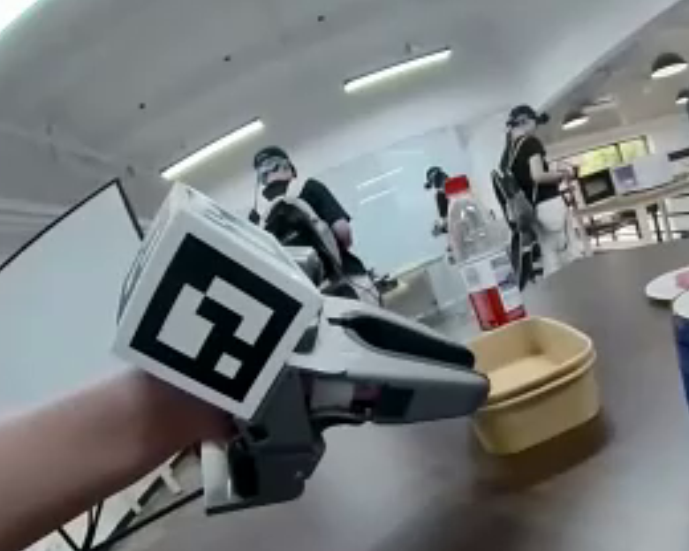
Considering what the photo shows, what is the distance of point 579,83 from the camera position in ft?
13.606

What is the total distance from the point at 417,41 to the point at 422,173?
157.5cm

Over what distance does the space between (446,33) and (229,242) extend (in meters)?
5.506

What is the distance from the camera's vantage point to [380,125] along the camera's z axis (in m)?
4.986

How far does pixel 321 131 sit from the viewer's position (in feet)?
16.330

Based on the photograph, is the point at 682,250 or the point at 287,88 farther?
the point at 287,88

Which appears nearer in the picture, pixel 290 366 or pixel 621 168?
pixel 290 366

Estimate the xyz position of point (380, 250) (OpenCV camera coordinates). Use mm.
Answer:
(425, -312, 5048)

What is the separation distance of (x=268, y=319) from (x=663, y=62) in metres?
6.114

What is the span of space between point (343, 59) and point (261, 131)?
121.4 cm

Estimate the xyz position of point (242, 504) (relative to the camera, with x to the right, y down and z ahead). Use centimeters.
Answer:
(-6.6, 12.7, 21.2)

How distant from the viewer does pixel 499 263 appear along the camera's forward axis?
0.482m

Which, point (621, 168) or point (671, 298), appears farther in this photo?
point (621, 168)

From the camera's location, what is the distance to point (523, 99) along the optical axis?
4.972m

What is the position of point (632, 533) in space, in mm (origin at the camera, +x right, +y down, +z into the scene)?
(138, 122, 133)

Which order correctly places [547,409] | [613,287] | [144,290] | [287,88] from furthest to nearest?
[287,88]
[613,287]
[547,409]
[144,290]

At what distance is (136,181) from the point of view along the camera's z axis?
4968mm

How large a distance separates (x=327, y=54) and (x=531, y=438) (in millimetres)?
5183

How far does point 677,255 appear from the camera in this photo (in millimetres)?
585

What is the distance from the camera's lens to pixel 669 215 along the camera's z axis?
3.113 m

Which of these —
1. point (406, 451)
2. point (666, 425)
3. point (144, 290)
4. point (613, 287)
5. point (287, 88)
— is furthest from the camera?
point (287, 88)

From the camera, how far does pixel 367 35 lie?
183.25 inches

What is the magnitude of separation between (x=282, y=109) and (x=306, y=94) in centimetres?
31.9
